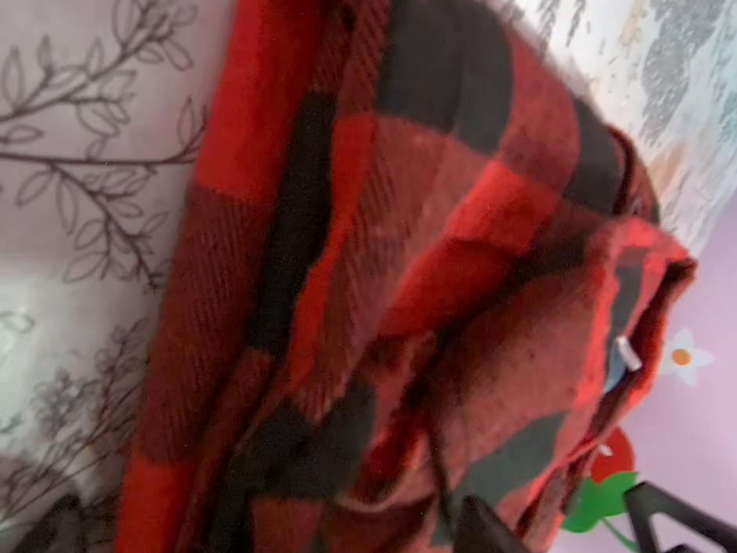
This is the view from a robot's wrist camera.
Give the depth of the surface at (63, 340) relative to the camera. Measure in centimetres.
7.5cm
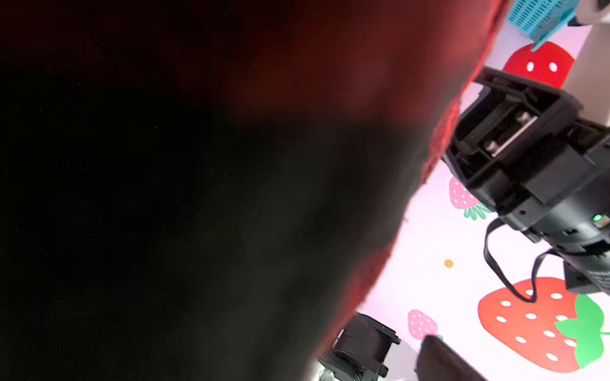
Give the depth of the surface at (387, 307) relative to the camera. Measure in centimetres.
81.6cm
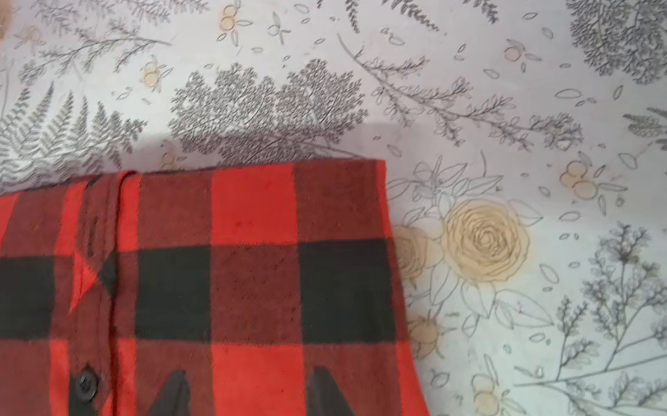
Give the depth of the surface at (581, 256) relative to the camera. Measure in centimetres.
22.9cm
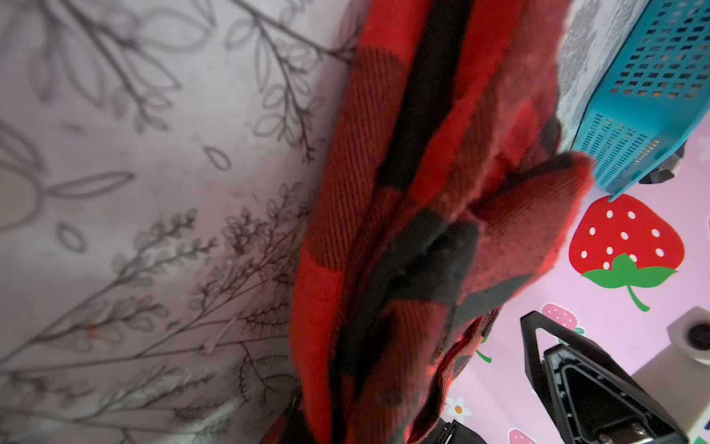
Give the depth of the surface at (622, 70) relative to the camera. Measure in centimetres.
38.7cm
